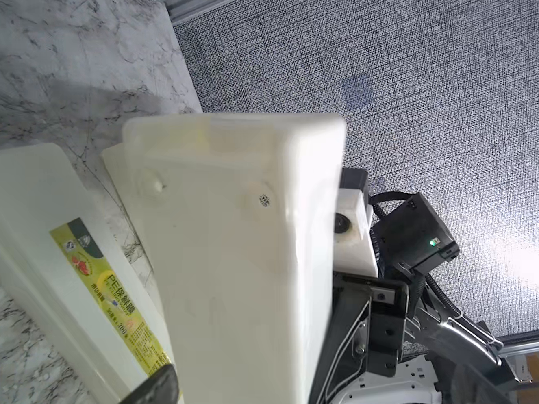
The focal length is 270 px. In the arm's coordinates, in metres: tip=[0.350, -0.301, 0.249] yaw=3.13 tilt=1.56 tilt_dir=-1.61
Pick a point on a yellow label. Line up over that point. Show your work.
Yellow label: pixel (76, 243)
Spot straight below the gripper: left of the image
Error right in the image ≈ -0.020 m, ignoring height (the point only appears right of the landing spot because of the viewpoint)
Error up in the image ≈ 0.158 m
Image right, in the arm's axes = (cos(yaw), sin(yaw)) = (cos(3.13), sin(3.13)) = (-1.000, 0.012)
Image up, in the arm's axes = (-sin(yaw), cos(yaw)) = (-0.012, -1.000)
Move = error right × image right + error up × image up = -0.020 × (-1.000, 0.012) + 0.158 × (-0.012, -1.000) = (0.018, -0.158) m
New position = tip + move = (0.350, -0.301) + (0.018, -0.158) = (0.368, -0.459) m
Length of the move = √(0.018² + (-0.158)²) = 0.159 m
Lined up before the move (within 0.02 m)? 0.159 ≥ 0.02, so no
